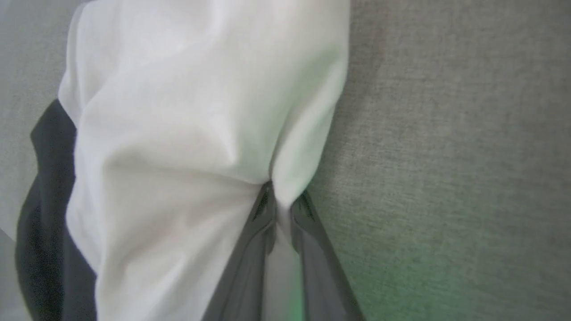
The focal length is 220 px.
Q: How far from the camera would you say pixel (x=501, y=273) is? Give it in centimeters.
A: Roughly 7.5 cm
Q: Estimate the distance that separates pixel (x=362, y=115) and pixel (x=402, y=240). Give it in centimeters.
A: Roughly 5.4 cm
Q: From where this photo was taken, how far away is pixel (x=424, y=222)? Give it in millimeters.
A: Roughly 84 mm
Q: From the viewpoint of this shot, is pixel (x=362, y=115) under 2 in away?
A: No
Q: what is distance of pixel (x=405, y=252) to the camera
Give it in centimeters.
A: Roughly 8.5 cm
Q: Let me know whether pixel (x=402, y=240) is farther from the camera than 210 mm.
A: No
